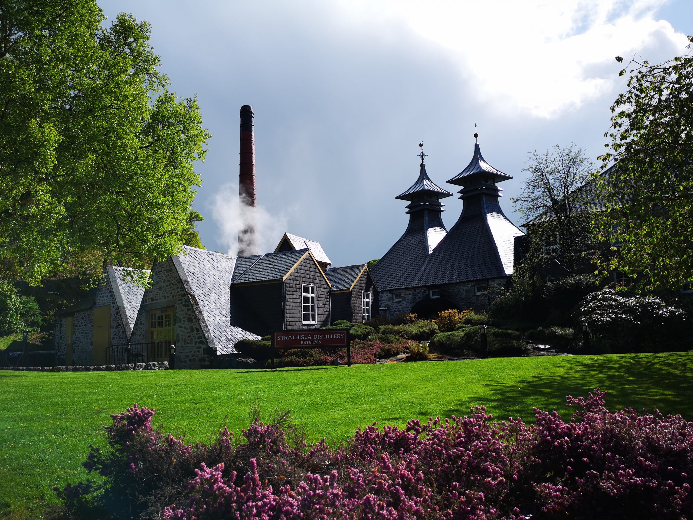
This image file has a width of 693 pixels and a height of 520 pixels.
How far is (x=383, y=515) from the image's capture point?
3.40m

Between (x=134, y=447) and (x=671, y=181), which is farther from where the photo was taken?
(x=671, y=181)

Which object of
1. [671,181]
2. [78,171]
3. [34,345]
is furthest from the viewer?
[34,345]

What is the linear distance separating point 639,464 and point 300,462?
9.61 ft

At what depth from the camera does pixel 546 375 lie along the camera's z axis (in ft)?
34.8

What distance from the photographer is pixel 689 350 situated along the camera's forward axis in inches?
621

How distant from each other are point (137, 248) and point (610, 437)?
17556mm

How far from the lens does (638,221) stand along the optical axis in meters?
11.6

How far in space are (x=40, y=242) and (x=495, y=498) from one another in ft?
52.9

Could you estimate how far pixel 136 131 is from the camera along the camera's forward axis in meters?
17.9

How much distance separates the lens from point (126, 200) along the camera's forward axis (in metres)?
17.2

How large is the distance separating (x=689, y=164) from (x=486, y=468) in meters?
10.8

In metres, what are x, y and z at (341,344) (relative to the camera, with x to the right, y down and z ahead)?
(-0.16, 2.80, 16.12)

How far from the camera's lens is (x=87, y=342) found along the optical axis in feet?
90.7

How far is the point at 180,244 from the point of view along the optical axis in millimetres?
20297

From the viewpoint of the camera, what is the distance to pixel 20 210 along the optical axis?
15.7 m

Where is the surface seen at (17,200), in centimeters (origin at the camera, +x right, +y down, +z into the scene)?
(-1088, -197, 1599)

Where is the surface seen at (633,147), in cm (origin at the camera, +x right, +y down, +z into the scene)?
(737, -288, 1241)

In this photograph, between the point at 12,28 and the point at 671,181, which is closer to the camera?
the point at 671,181

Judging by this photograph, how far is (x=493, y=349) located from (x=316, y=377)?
8.23 metres

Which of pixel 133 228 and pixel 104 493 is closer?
pixel 104 493

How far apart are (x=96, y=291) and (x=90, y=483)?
2692 centimetres

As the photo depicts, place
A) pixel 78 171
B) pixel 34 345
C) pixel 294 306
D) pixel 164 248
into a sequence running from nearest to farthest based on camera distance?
pixel 78 171 → pixel 164 248 → pixel 294 306 → pixel 34 345
